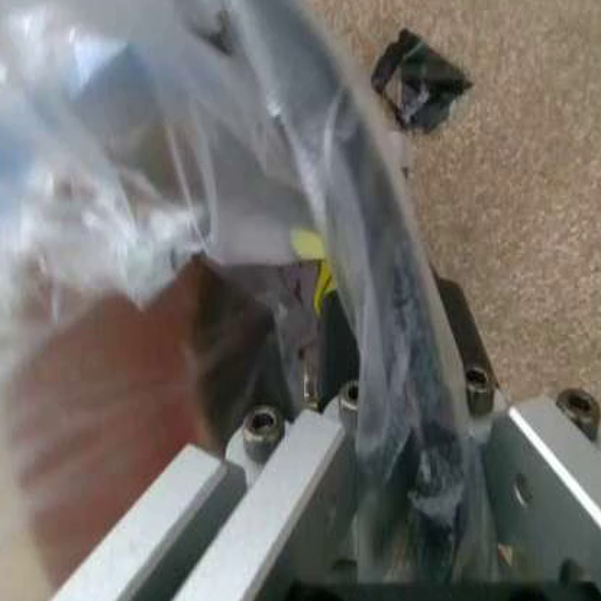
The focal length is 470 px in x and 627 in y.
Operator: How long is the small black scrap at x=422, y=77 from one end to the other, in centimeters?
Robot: 6.3
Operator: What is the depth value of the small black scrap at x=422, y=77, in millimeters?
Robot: 335
